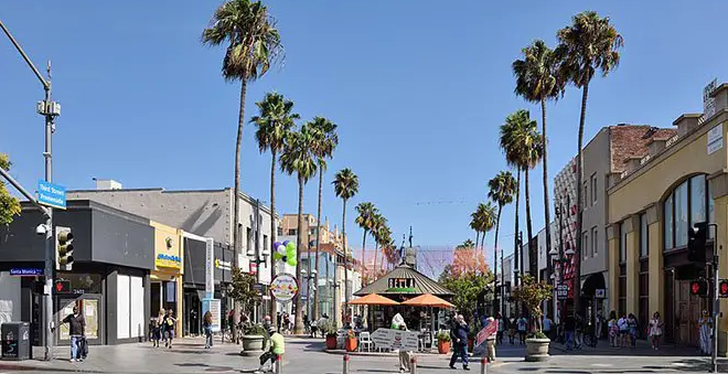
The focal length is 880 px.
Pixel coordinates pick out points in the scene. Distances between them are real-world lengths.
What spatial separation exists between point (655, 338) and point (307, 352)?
14.0 meters

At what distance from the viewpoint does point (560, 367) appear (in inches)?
1066

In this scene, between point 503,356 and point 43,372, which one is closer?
point 43,372

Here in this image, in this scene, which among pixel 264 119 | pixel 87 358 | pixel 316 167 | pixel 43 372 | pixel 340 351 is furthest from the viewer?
pixel 316 167

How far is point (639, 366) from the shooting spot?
26623mm

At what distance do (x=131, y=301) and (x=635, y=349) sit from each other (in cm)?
2195

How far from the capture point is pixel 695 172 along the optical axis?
108ft

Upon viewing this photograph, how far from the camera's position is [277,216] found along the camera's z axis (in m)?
70.0

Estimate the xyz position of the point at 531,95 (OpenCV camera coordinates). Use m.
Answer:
(9.21, -5.04, 48.24)

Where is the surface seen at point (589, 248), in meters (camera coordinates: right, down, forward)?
(14.20, 3.89, 55.08)

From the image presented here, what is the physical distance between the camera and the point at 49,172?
89.7ft

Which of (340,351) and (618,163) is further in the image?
(618,163)

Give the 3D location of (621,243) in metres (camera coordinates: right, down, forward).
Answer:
(13.83, 3.02, 46.99)

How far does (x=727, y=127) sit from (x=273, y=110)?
29.2 metres

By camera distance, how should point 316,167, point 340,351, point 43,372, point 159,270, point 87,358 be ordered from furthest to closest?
1. point 316,167
2. point 159,270
3. point 340,351
4. point 87,358
5. point 43,372

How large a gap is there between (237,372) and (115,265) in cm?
1314

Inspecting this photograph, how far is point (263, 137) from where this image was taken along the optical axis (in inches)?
2049

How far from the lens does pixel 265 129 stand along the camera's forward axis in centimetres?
5194

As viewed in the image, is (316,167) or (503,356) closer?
(503,356)

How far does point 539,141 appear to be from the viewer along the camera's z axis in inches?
2272

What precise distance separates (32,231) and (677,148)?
25923 mm

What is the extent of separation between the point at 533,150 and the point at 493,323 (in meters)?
30.5

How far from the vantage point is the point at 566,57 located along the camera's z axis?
42.3 metres
